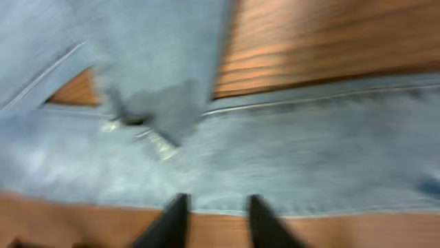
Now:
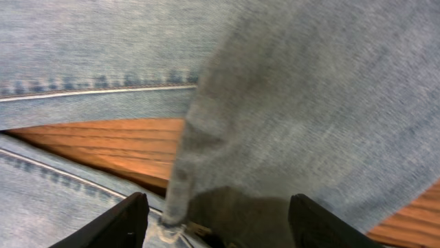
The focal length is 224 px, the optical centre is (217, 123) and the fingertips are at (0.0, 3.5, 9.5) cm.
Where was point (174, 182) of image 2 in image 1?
[106, 95]
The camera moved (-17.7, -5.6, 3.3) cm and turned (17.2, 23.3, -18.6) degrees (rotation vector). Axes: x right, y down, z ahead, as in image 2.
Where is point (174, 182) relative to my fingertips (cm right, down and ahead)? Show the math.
Same point in image 1: (106, 95)
Lens distortion: small
Without the rotation = (106, 95) rotated by (-17.2, -23.3, 18.6) degrees = (-30, 101)
Parallax in x = -30 - 174 = -204 px
Pixels from centre = -30 - 217 = -247 px
Depth = (focal length * move right - pixels from centre * move ahead) / parallax = (224 * (-17.7) - (-247) * 3.3) / (-204) = (-3964.8 - (-815.1)) / (-204) = -3149.7 / (-204) = 15.4 cm
Right of the camera = (x - centre x) * depth / focal length = (174 - 217) * 15.4 / 224 = -3.0 cm
Down from the camera = (y - centre y) * depth / focal length = (182 - 123) * 15.4 / 224 = 4.1 cm
Offset = (right, down, depth) - fingertips = (-3.0, 4.1, 15.4) - (0.0, 3.5, 9.5) = (-3.0, 0.6, 5.9) cm
Between the fingers? no
